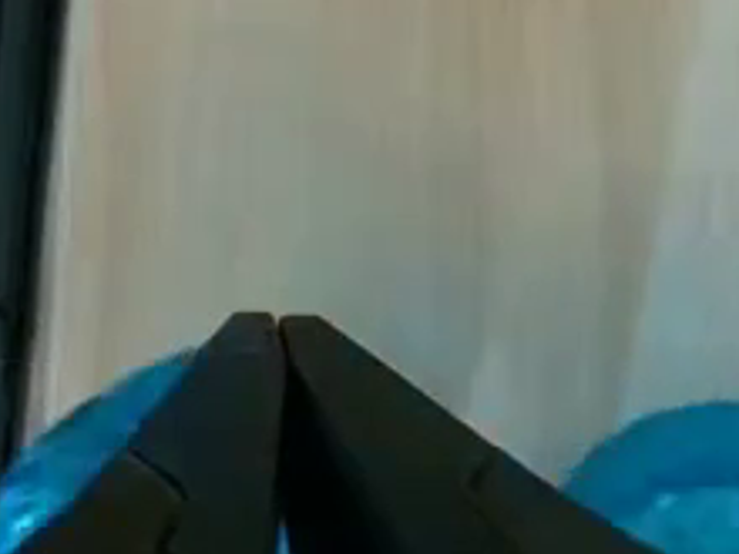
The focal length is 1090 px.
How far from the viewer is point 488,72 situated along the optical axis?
19.4cm

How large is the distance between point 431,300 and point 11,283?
0.100 meters

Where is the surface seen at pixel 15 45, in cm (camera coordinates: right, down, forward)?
(-7.8, -5.1, 22.8)

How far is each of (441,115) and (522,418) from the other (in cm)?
5.8

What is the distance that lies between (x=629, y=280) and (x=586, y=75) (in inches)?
1.45

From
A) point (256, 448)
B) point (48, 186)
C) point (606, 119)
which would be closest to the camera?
point (256, 448)

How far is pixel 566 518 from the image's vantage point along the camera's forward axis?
7.0 centimetres

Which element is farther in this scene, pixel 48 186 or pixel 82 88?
pixel 48 186

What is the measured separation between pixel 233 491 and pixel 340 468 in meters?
0.011

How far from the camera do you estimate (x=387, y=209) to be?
0.204 meters

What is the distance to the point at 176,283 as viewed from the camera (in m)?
0.215

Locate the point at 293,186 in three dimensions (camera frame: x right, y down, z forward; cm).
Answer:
(-1.5, -1.7, 20.5)

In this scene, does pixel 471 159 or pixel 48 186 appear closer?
pixel 471 159

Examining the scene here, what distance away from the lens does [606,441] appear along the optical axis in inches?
8.25

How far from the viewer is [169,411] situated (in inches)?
3.21

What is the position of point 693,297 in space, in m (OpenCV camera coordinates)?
(0.055, 0.003, 0.200)

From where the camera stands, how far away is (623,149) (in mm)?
194

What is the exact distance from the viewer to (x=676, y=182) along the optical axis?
0.639 ft

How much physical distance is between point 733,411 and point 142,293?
0.110m

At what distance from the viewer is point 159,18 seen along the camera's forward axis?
0.654 ft

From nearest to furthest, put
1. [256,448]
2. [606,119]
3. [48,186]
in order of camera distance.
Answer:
[256,448]
[606,119]
[48,186]

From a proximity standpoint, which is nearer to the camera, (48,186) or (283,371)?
(283,371)
